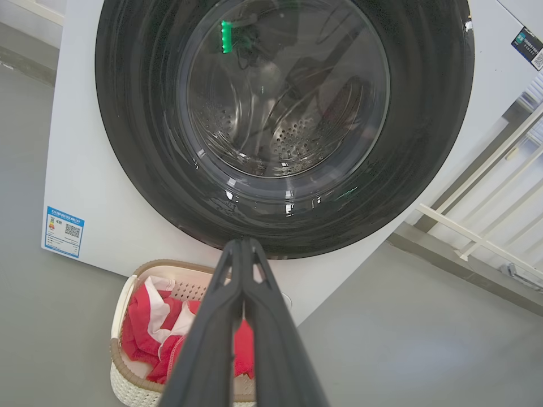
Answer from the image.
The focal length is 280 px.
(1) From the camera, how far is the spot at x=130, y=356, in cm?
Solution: 41.6 cm
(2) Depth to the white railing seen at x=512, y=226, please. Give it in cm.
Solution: 135.6 cm
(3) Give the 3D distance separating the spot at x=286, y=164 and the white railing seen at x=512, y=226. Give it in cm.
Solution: 145.9 cm
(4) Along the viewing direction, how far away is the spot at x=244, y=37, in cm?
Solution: 33.9 cm
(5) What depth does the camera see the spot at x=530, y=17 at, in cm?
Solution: 33.0 cm
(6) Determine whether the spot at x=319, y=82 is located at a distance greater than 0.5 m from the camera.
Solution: no
